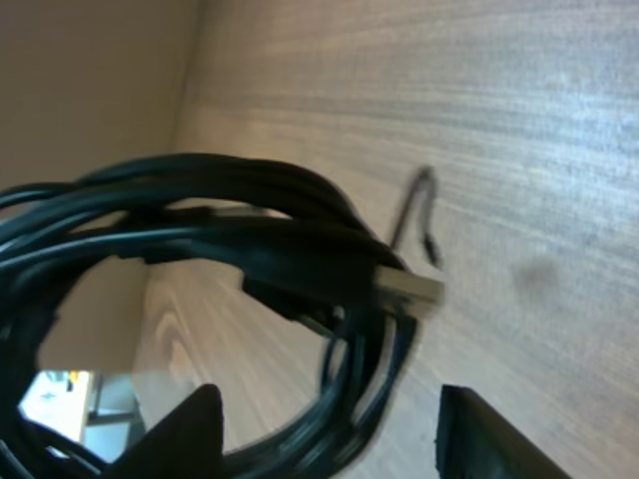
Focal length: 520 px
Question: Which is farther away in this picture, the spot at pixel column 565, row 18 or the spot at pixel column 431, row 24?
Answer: The spot at pixel column 431, row 24 sits farther back.

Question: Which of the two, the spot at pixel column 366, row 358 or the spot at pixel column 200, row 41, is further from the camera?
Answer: The farther one is the spot at pixel column 200, row 41.

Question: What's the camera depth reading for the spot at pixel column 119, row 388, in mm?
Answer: Approximately 2508 millimetres.

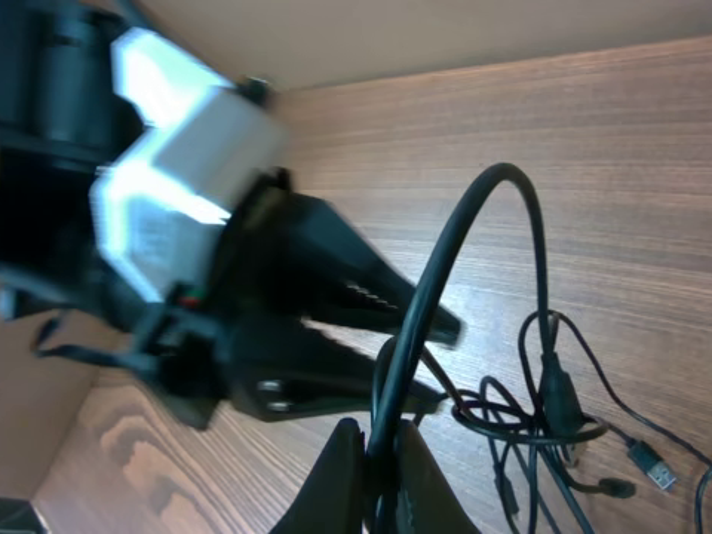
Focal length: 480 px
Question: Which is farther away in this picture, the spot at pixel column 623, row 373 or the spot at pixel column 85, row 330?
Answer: The spot at pixel column 85, row 330 sits farther back.

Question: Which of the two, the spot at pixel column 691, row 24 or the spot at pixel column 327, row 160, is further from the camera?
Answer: The farther one is the spot at pixel column 327, row 160.

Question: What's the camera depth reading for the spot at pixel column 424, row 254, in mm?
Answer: Approximately 509 millimetres.

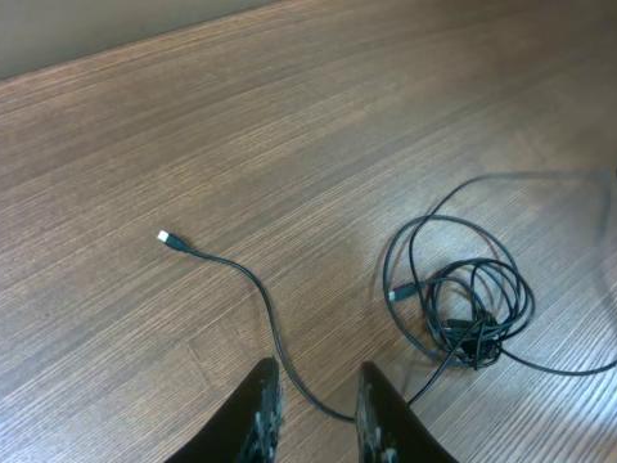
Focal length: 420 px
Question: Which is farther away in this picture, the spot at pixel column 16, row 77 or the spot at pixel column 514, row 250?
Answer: The spot at pixel column 514, row 250 sits farther back.

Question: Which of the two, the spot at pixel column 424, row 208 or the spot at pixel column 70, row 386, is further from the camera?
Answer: The farther one is the spot at pixel column 424, row 208.

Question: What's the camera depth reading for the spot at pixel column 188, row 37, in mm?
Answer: Approximately 443 millimetres.

